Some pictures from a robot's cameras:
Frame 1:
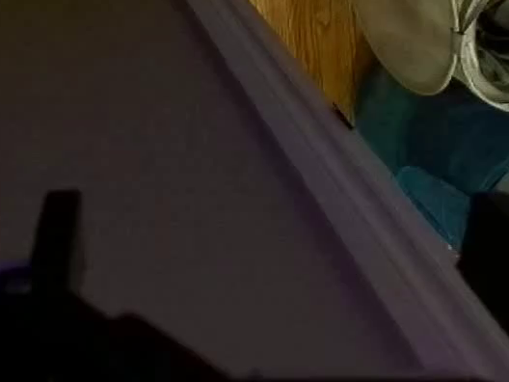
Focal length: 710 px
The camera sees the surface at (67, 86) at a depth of 756 mm.
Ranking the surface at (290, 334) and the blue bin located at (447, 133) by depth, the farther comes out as the blue bin located at (447, 133).
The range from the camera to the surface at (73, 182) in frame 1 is 635 mm.
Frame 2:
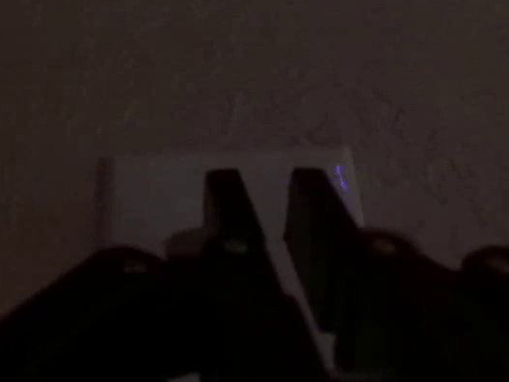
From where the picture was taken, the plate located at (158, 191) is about 234 mm away.
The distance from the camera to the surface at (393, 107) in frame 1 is 1885 mm.
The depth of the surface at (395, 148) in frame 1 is 1892 mm.
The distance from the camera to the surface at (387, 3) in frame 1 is 1514 mm.
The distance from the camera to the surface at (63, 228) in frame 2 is 229 mm.
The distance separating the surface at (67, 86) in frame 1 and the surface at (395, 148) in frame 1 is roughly 1267 mm.
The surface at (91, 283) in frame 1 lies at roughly 546 mm from the camera.
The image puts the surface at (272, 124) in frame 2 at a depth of 245 mm.
